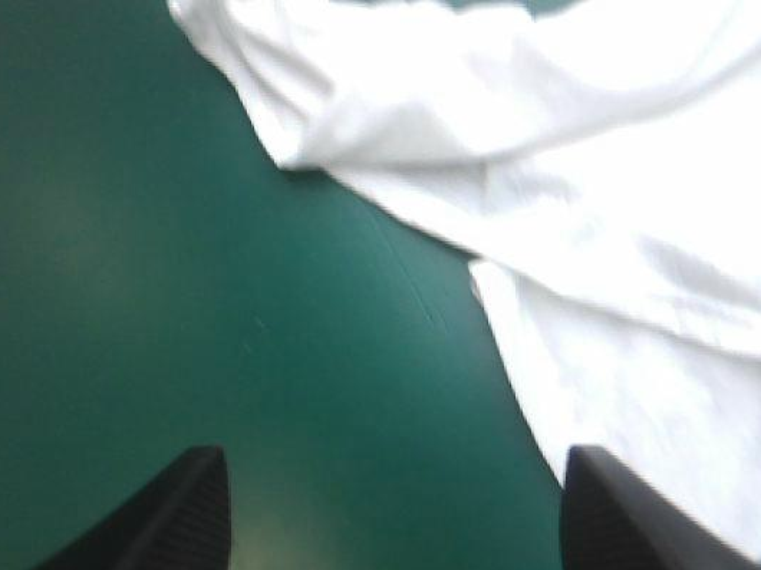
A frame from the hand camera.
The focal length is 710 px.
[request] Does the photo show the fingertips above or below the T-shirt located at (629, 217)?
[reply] In the photo, the fingertips are below the T-shirt located at (629, 217).
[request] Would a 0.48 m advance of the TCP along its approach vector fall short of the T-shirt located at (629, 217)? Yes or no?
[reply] No.
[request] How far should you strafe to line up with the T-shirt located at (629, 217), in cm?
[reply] Best guess: 10.5 cm right.
